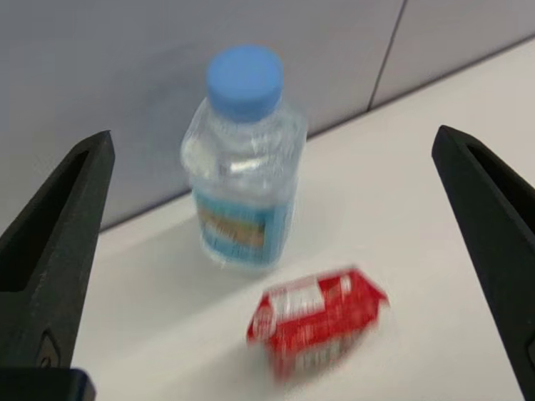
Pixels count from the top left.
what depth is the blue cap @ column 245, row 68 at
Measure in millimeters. The distance between the lens and the blue cap @ column 245, row 68 is 214 millimeters.
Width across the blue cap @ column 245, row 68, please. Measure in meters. The span of the blue cap @ column 245, row 68 from edge to edge is 0.034 meters.
